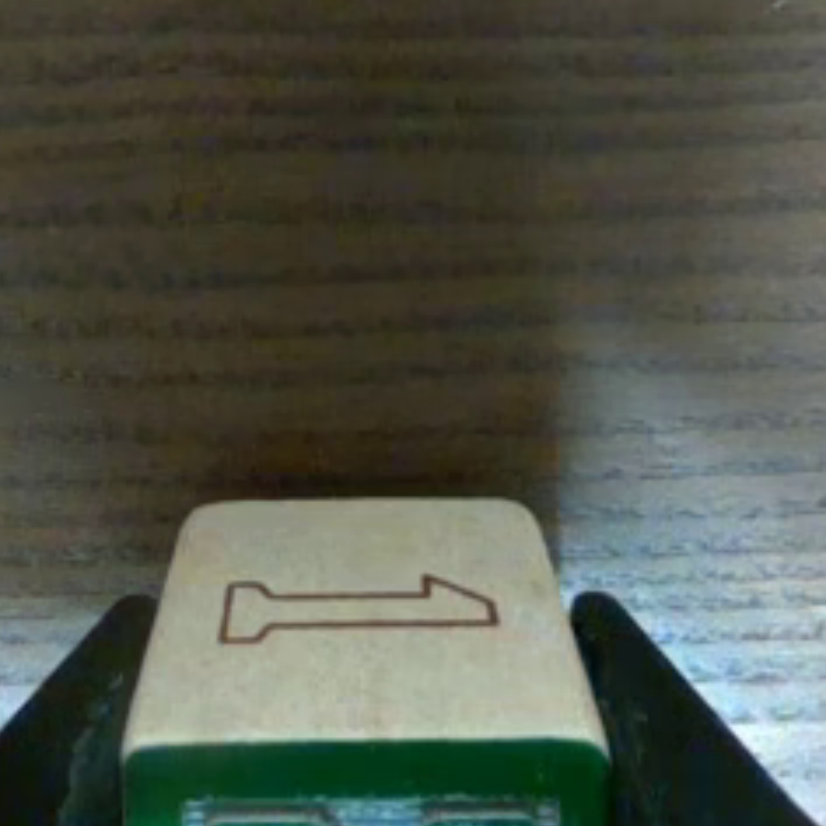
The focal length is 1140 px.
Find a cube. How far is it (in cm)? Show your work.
Pixel: (362, 719)
Edges: (134, 696), (593, 696)
Apparent span = 593 - 134 = 459 px
Real span ≈ 2.9 cm
Distance from the camera = focal length * real span / apparent span = 1140 * 2.9 / 459 = 7.2 cm
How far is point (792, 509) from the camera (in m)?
0.105
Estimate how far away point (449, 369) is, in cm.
10.1
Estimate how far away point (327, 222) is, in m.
0.097
